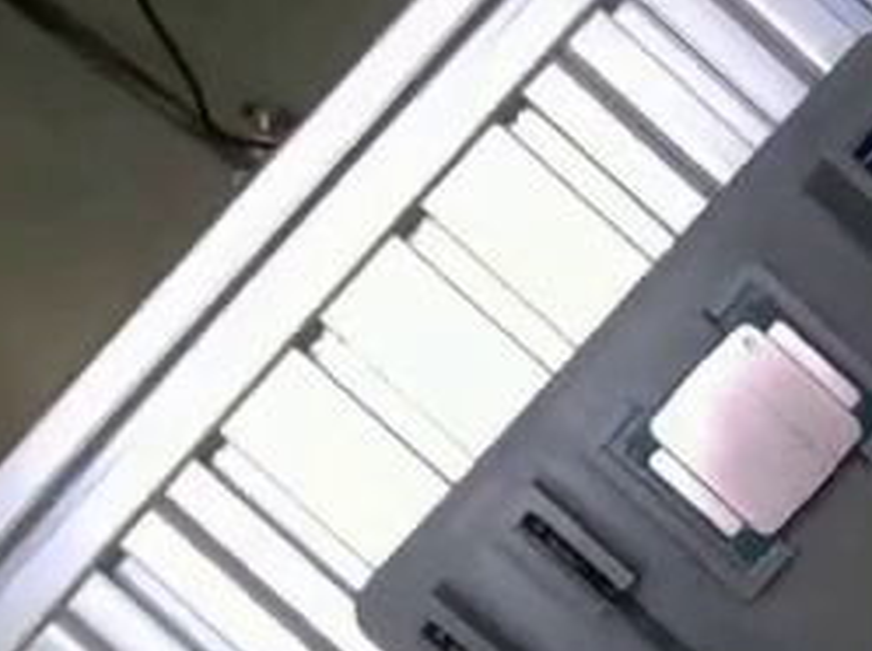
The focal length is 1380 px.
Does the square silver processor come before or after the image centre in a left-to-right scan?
After

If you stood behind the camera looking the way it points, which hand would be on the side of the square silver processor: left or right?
Right

